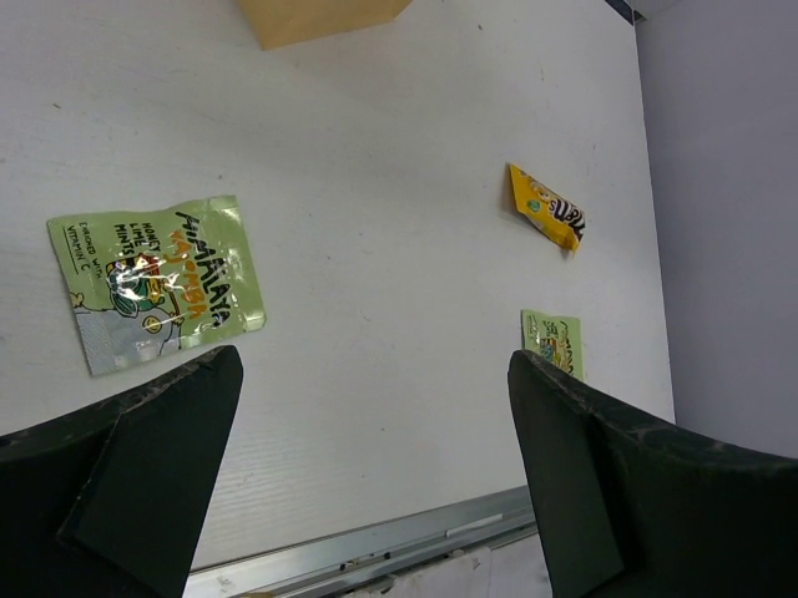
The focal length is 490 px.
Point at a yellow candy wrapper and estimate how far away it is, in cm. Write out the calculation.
Location: (557, 218)
Edges: (532, 223), (552, 193)
Size in pixels = sqrt((552 - 532)^2 + (223 - 193)^2) = 36 px
True size: about 4.0 cm
Distance = focal length * true size / size in pixels = 490 * 4.0 / 36 = 54.4 cm
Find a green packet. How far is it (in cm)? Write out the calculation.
Location: (162, 283)
Edges: (71, 297), (248, 251)
Size in pixels = sqrt((248 - 71)^2 + (297 - 251)^2) = 183 px
True size: about 10.6 cm
Distance = focal length * true size / size in pixels = 490 * 10.6 / 183 = 28.4 cm
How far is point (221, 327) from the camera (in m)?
0.310
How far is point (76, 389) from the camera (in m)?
0.261
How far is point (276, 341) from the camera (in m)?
0.336
